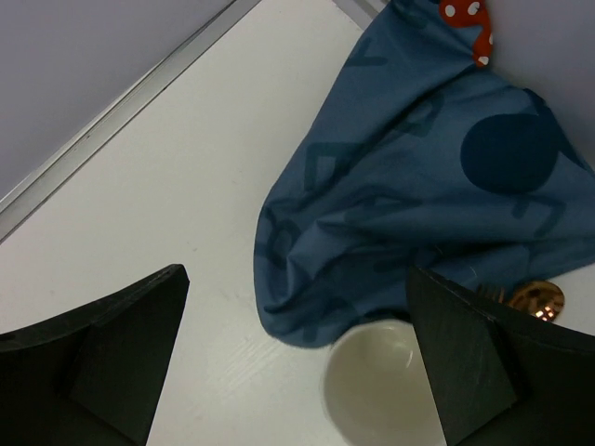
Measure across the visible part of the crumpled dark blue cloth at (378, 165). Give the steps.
Physical size ~ 24.6 cm
Edge pixels: (265, 200), (552, 114)
Apparent size = sqrt((552 - 265)**2 + (200 - 114)**2) = 300 px
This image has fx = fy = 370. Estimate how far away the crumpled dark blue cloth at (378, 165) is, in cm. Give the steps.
Depth = focal length * physical size / apparent size = 370 * 24.6 / 300 = 30.3 cm
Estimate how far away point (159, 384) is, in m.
0.12
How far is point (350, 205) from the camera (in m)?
0.33
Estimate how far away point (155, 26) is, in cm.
38.4
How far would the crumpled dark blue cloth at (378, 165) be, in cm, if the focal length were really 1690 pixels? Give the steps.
Depth = focal length * physical size / apparent size = 1690 * 24.6 / 300 = 138.6 cm
